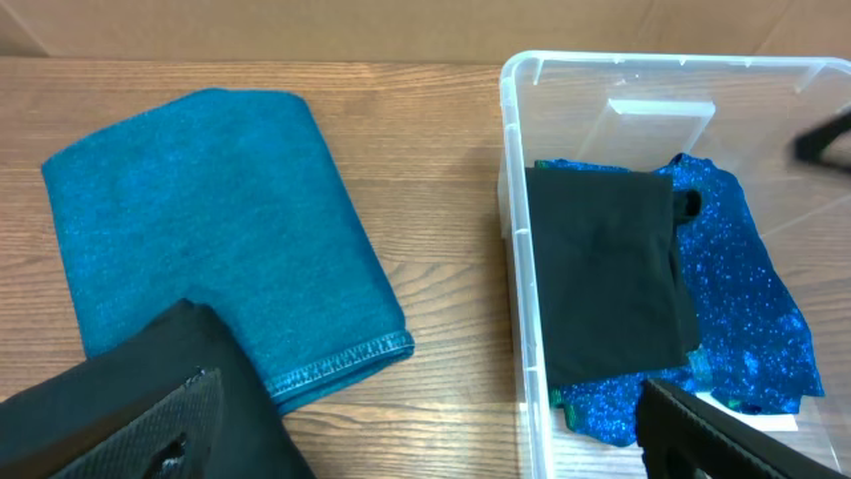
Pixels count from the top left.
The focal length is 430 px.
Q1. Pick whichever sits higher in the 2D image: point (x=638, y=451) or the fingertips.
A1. the fingertips

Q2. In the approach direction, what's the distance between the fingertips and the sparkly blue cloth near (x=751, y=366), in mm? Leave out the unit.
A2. 177

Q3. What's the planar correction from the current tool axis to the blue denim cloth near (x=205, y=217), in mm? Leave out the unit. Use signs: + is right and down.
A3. [-181, 65]

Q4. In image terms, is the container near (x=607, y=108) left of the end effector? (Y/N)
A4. N

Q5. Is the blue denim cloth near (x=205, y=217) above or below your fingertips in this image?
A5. above

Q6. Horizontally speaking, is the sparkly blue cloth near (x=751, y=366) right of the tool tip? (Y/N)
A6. Y

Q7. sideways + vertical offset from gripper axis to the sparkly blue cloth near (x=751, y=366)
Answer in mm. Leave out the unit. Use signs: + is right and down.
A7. [245, 155]

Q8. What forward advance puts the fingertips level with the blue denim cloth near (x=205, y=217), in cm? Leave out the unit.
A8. 25.1

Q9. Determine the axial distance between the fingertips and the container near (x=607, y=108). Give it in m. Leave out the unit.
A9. 0.294

